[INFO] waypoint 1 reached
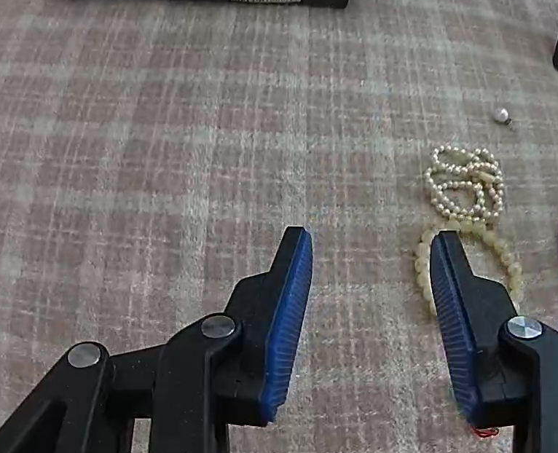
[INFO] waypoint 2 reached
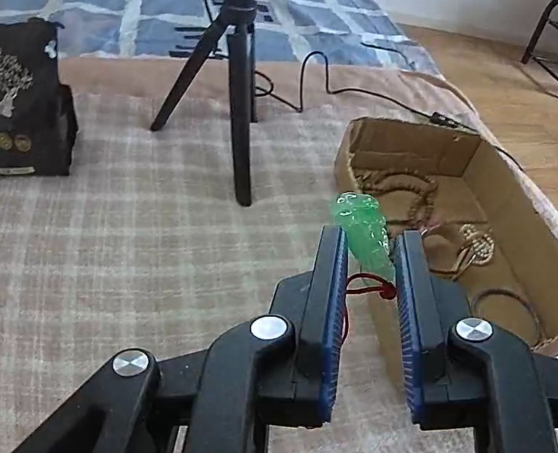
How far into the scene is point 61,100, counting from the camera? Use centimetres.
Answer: 35.4 cm
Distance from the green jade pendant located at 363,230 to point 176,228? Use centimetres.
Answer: 27.6 cm
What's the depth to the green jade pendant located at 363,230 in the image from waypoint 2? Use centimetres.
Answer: 12.6 cm
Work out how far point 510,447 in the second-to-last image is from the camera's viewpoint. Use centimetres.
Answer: 18.0 cm
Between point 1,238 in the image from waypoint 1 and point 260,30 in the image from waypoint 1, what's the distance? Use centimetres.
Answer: 19.8 cm
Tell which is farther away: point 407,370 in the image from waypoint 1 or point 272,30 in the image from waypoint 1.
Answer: Point 272,30 in the image from waypoint 1
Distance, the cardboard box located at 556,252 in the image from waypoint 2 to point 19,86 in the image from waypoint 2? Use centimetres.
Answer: 48.8 cm
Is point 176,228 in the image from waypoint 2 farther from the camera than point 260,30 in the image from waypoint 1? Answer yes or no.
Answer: Yes
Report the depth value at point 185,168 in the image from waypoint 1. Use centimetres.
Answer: 22.6 cm
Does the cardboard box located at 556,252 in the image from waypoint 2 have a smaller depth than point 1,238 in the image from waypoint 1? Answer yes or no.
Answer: No
